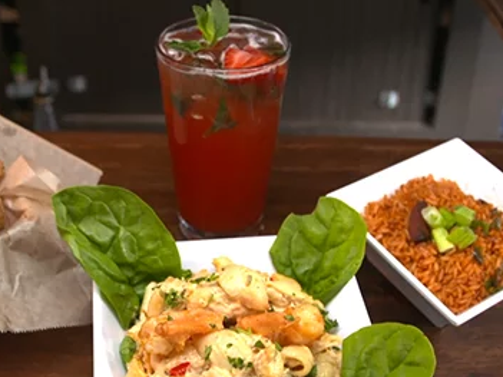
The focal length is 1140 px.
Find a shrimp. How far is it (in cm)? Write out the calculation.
Location: (287, 324)
Edge pixels: (237, 324), (324, 324)
Apparent size = 324 - 237 = 87 px
Actual size ≈ 5.8 cm
Distance from the camera = focal length · actual size / apparent size = 1140 · 5.8 / 87 = 76.0 cm
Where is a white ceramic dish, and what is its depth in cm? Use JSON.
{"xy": [262, 263], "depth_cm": 84.3}
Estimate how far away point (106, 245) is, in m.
0.835
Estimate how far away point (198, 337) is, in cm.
74.7
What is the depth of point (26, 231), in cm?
83.8
